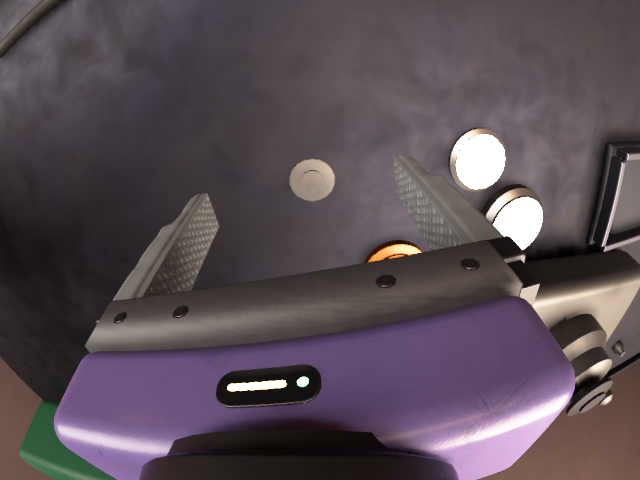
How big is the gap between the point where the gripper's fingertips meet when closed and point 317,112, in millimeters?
124

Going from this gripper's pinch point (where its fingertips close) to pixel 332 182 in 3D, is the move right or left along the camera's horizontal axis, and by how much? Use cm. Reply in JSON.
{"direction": "right", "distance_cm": 2.3}

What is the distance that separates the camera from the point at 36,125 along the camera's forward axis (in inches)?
9.63

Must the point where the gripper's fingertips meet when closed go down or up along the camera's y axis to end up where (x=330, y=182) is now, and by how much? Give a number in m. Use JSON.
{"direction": "up", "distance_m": 0.028}

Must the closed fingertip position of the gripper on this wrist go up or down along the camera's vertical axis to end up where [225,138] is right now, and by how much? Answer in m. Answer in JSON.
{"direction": "up", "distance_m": 0.067}

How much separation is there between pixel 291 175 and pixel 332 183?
41 millimetres

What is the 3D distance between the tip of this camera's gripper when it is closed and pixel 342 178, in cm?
13.1

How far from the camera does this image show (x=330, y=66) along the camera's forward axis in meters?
0.249

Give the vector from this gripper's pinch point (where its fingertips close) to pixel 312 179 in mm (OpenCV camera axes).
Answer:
(4, -30, 115)

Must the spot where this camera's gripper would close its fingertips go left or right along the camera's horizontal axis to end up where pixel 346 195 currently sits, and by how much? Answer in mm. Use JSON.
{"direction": "right", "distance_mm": 37}

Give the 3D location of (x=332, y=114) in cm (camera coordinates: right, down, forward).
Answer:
(1.1, -11.4, 27.2)

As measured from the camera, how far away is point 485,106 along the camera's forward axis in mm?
267

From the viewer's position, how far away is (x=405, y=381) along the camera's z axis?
0.152 ft

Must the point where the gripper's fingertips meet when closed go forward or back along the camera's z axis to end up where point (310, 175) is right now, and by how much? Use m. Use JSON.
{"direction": "forward", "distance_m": 0.113}

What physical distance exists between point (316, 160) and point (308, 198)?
4.0cm

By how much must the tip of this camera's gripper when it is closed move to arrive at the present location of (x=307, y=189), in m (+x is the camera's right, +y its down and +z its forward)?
(-0.001, -0.021, 0.121)

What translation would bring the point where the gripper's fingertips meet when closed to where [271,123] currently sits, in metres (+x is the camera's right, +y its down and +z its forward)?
(-0.034, -0.078, 0.091)

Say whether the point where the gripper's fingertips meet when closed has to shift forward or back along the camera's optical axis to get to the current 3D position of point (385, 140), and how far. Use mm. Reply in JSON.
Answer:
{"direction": "forward", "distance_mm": 103}

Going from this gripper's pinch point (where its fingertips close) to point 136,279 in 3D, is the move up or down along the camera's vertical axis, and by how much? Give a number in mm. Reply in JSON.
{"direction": "down", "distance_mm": 44}
